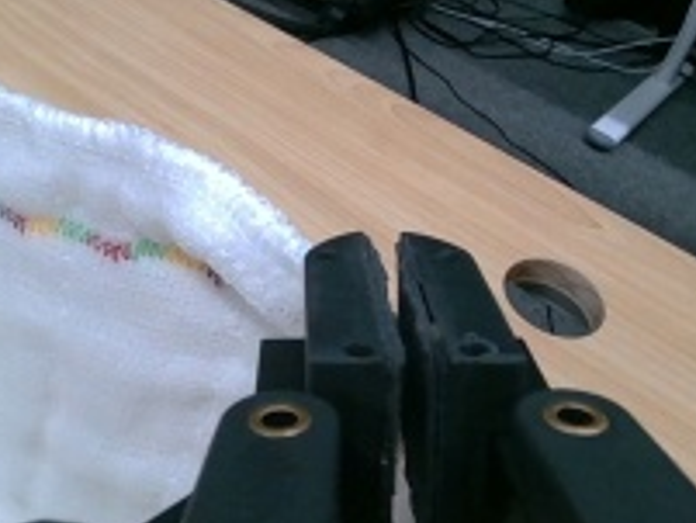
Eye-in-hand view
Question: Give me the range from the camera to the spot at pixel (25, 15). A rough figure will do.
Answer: I'd say 18in.

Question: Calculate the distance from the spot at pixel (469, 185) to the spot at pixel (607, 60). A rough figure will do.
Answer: Somewhere around 67in.

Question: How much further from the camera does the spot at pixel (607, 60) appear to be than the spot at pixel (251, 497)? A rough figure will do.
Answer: The spot at pixel (607, 60) is farther by 74in.

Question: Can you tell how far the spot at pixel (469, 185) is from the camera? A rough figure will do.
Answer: 16in from the camera.

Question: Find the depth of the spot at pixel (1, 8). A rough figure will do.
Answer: It's roughly 18in from the lens.

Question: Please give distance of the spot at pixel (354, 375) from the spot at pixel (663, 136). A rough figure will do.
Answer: Just about 72in.

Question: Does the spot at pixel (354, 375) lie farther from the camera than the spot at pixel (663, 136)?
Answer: No.

